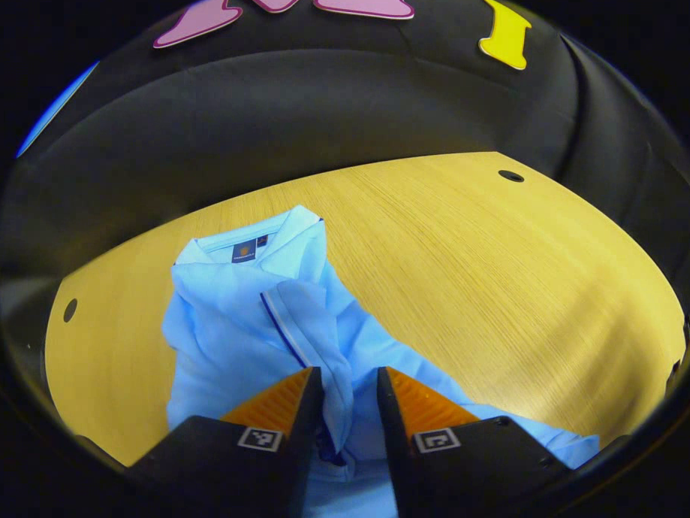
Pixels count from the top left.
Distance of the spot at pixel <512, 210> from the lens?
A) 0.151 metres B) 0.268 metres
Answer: B
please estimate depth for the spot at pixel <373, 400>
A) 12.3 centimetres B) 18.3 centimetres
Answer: A
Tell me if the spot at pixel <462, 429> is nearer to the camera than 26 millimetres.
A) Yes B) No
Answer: B
